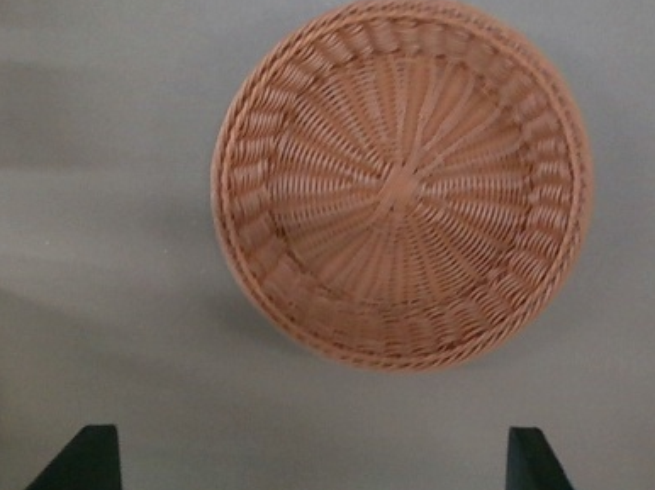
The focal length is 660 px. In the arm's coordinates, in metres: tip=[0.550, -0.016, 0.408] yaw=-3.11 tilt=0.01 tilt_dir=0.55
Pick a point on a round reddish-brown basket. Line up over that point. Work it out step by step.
Round reddish-brown basket: pixel (403, 170)
Going straight down, the gripper lands at: (356, 207)
Error right in the picture: about 0.039 m
Error up in the picture: about 0.031 m
Picture right, in the arm's axes = (cos(yaw), sin(yaw)) = (cos(-3.11), sin(-3.11)) = (-1.000, -0.032)
Picture up, in the arm's axes = (-sin(yaw), cos(yaw)) = (0.032, -1.000)
Move = error right * picture right + error up * picture up = 0.039 * (-1.000, -0.032) + 0.031 * (0.032, -1.000) = (-0.038, -0.032) m
Target = tip + move = (0.550, -0.016) + (-0.038, -0.032) = (0.512, -0.048) m
Distance to move = sqrt((-0.038)^2 + (-0.032)^2) = 0.050 m
Lined up to begin with (within 0.02 m)? 0.050 >= 0.02, so no
